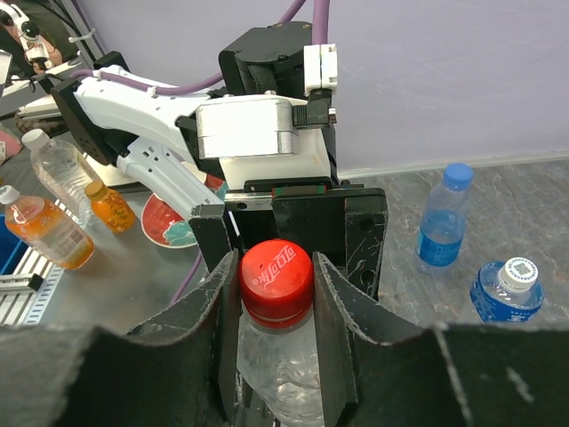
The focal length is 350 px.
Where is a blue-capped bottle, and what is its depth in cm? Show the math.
Pixel: (443, 221)
Edge pixels: (423, 212), (466, 222)
Size in pixels = √((466 - 423)² + (222 - 212)²) = 44 px
Physical size ≈ 5.8 cm
Depth = focal length × physical size / size in pixels = 350 × 5.8 / 44 = 46.1 cm
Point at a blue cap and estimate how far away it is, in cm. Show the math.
Pixel: (459, 173)
Edge pixels: (445, 169), (470, 182)
Size in pixels = √((470 - 445)² + (182 - 169)²) = 28 px
Physical size ≈ 3.3 cm
Depth = focal length × physical size / size in pixels = 350 × 3.3 / 28 = 41.2 cm
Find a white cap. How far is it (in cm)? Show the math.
Pixel: (518, 273)
Edge pixels: (506, 289), (529, 260)
Size in pixels = √((529 - 506)² + (289 - 260)²) = 37 px
Physical size ≈ 3.8 cm
Depth = focal length × physical size / size in pixels = 350 × 3.8 / 37 = 35.9 cm
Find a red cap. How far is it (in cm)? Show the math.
Pixel: (276, 269)
Edge pixels: (276, 239), (276, 327)
Size in pixels = 327 - 239 = 88 px
Physical size ≈ 3.4 cm
Depth = focal length × physical size / size in pixels = 350 × 3.4 / 88 = 13.5 cm
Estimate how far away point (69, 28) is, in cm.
57.4
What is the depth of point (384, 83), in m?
0.66
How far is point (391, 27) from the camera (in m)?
0.58
